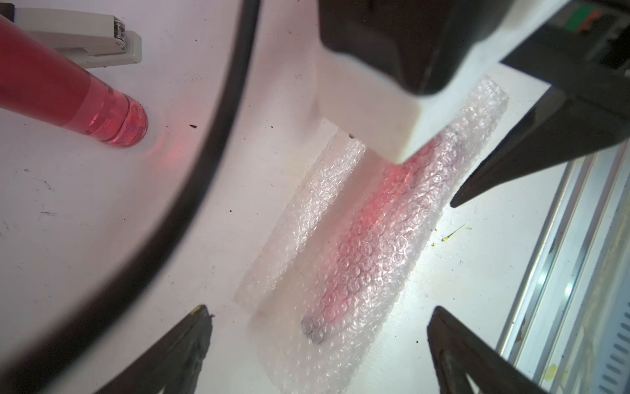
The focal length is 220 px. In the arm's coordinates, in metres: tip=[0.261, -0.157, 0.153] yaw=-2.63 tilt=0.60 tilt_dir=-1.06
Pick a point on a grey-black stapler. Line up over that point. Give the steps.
Grey-black stapler: pixel (95, 37)
Where the gripper would land: (315, 262)
Error right in the picture ≈ -0.224 m
Error up in the picture ≈ 0.215 m
Picture right, in the arm's axes = (cos(yaw), sin(yaw)) = (cos(-2.63), sin(-2.63)) = (-0.872, -0.490)
Picture up, in the arm's axes = (-sin(yaw), cos(yaw)) = (0.490, -0.872)
Move = error right · picture right + error up · picture up = -0.224 · (-0.872, -0.490) + 0.215 · (0.490, -0.872) = (0.301, -0.078) m
New position = tip + move = (0.261, -0.157) + (0.301, -0.078) = (0.562, -0.235) m
Distance to move = √(0.301² + (-0.078)²) = 0.311 m
Already lined up (within 0.02 m)? 0.311 ≥ 0.02, so no
